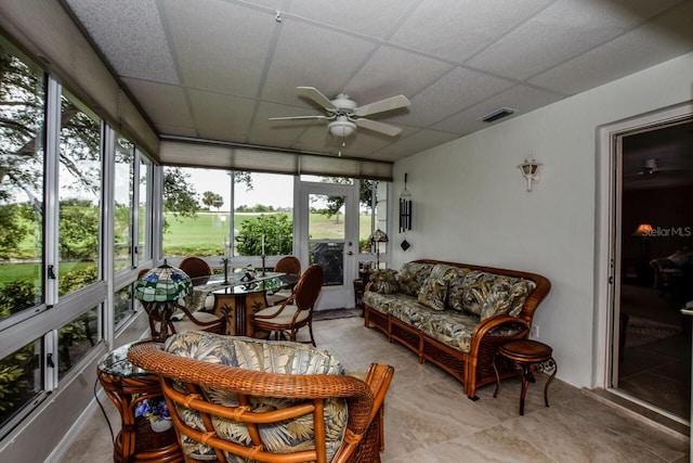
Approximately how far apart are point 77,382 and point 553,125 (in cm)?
443

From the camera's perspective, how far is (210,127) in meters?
3.72

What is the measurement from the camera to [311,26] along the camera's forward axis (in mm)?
1845

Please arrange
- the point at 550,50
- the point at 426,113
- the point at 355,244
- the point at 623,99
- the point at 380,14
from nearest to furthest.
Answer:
the point at 380,14, the point at 550,50, the point at 623,99, the point at 426,113, the point at 355,244

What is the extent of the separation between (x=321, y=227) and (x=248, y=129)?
78.0 inches

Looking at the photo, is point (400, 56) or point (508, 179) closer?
point (400, 56)

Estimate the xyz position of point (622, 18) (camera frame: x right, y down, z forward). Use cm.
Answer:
(161, -124, 177)

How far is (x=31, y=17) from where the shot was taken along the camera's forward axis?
1389 millimetres

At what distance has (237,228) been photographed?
4668mm

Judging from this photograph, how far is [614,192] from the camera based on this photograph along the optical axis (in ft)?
8.51

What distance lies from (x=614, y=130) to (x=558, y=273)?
51.6 inches

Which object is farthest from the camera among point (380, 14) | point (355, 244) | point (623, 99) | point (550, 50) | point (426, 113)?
point (355, 244)

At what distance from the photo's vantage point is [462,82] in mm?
2537

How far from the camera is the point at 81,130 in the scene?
7.31 feet

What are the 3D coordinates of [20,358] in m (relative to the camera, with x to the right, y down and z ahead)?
(-1.70, 0.66, 1.57)

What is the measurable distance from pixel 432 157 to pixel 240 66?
3.10 m

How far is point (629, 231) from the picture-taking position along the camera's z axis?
2.54 metres

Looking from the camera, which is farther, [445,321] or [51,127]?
[445,321]

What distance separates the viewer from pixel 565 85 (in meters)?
2.55

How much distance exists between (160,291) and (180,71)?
1809 mm

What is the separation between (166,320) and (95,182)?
58.9 inches

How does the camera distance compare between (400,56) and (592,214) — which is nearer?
(400,56)

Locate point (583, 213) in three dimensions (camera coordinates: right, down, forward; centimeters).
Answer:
(209, -16, 267)
